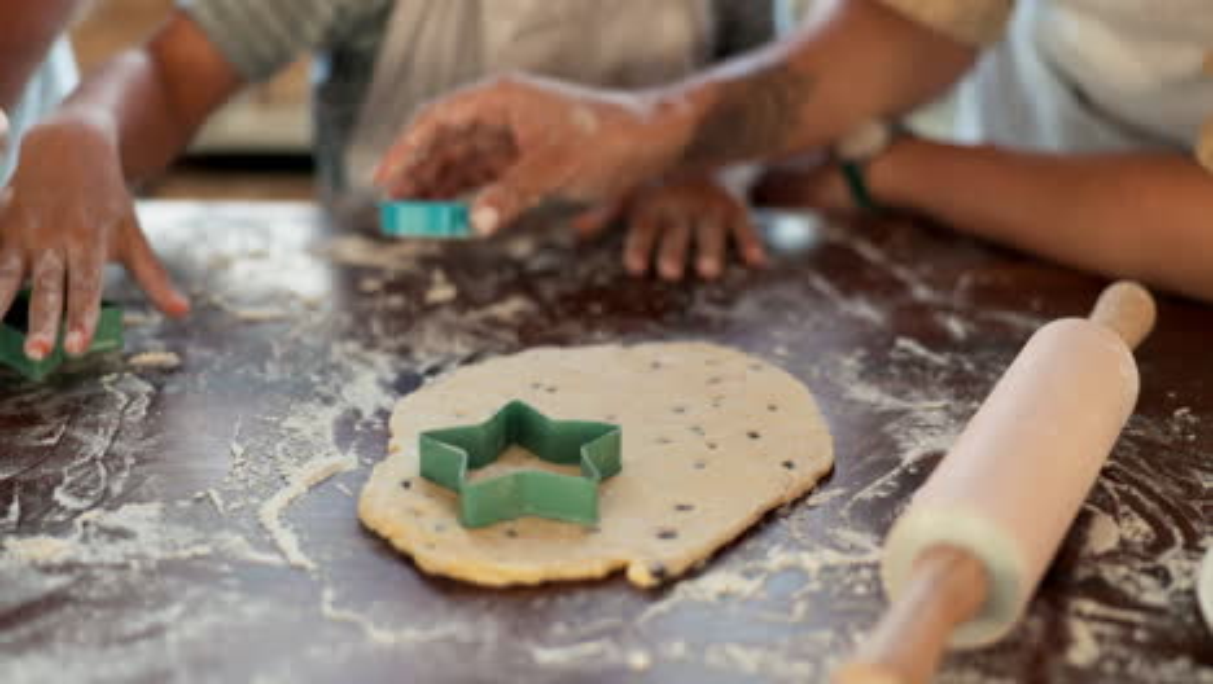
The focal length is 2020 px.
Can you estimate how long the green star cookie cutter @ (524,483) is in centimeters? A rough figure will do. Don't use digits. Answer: Eight centimetres.
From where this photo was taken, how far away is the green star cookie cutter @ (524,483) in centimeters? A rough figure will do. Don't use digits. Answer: Eighty-one centimetres.
